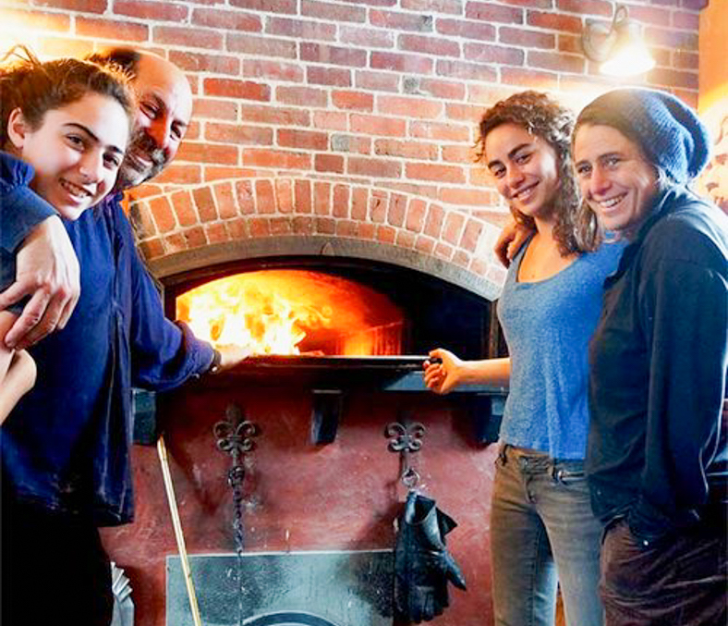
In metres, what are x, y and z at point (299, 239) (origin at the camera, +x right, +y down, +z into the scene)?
(-0.21, -0.23, 2.45)

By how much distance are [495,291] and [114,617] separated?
1573 mm

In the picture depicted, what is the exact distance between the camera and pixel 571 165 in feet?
5.31

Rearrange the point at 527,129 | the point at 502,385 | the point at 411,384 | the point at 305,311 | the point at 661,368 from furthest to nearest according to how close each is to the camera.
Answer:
the point at 305,311, the point at 411,384, the point at 502,385, the point at 527,129, the point at 661,368

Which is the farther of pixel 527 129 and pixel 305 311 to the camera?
pixel 305 311

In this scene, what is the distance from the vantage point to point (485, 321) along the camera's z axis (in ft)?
8.67

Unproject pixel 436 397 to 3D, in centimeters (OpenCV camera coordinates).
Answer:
(24, 28, 257)

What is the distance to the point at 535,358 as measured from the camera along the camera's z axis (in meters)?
1.56

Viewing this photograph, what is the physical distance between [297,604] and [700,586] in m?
1.55

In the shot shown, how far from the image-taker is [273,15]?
2461mm

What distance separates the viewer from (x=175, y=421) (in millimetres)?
2379

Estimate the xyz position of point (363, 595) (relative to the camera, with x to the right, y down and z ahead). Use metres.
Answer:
(0.00, 0.92, 2.48)

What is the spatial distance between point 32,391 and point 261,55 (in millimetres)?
1574

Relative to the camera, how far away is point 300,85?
2.49 m

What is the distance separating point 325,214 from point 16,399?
153 centimetres

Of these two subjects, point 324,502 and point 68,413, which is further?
point 324,502

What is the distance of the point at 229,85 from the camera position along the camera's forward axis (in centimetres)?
243

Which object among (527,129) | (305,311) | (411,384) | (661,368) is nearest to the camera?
(661,368)

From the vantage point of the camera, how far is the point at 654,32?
2.80 metres

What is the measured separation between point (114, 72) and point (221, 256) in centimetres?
111

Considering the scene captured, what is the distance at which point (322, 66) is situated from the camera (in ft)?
8.22

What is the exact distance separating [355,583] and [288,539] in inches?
10.4
